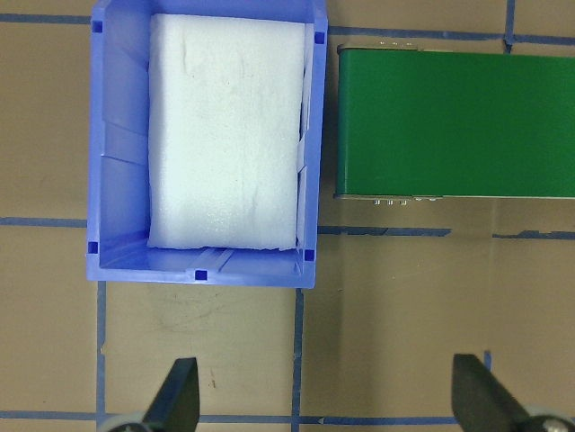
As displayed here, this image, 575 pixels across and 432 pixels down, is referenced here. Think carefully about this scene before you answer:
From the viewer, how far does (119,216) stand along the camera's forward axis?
16.39 inches

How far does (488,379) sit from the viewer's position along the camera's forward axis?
131mm

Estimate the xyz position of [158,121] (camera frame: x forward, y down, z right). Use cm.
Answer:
(47.4, -10.9, -15.5)

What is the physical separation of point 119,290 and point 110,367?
101 millimetres

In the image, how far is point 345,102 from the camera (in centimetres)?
45.4

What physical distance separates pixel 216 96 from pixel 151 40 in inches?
3.78

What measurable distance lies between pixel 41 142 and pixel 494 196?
0.535 meters

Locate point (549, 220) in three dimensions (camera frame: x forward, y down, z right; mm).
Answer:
(522, 5, 319)

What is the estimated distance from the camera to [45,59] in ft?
1.641

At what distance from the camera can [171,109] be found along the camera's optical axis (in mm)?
474

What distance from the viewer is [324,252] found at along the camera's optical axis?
0.520 meters

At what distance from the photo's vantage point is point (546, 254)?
52.8 cm

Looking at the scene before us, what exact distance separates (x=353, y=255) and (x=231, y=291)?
0.159 meters

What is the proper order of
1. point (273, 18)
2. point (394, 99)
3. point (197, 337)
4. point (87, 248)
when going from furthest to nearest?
point (197, 337) → point (273, 18) → point (394, 99) → point (87, 248)

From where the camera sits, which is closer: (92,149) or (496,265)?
(92,149)

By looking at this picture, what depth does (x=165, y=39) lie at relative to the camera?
0.472 metres

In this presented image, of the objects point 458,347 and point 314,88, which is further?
point 458,347

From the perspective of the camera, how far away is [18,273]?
51.1cm

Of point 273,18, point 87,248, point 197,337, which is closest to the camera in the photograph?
point 87,248

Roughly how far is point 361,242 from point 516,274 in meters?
0.204

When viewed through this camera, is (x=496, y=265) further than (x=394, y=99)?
Yes

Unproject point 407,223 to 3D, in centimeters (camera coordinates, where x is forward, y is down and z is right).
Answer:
(51.8, 0.8, 13.9)

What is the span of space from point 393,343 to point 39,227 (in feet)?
1.525
